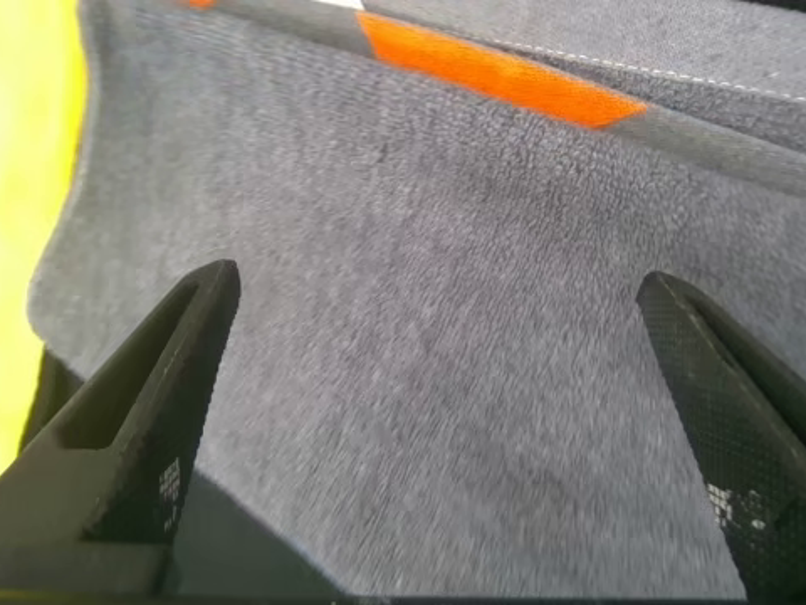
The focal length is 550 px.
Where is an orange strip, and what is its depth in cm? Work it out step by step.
Pixel: (502, 76)
Opposite edges: (490, 94), (503, 54)
Apparent size = √((503 - 490)² + (94 - 54)²) = 42 px
Actual size ≈ 1.2 cm
Distance from the camera = focal length × actual size / apparent size = 550 × 1.2 / 42 = 15.7 cm
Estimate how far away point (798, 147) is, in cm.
13.3
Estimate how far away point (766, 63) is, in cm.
13.4
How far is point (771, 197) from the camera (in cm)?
13.4
